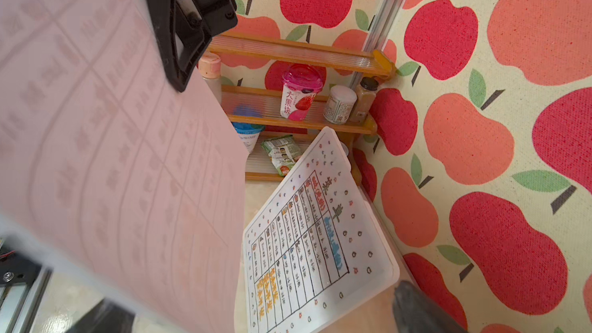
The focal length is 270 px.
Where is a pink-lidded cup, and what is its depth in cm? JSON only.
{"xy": [303, 82], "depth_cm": 62.1}
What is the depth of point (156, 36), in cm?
17.2
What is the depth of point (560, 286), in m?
0.386
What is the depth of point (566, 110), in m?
0.388
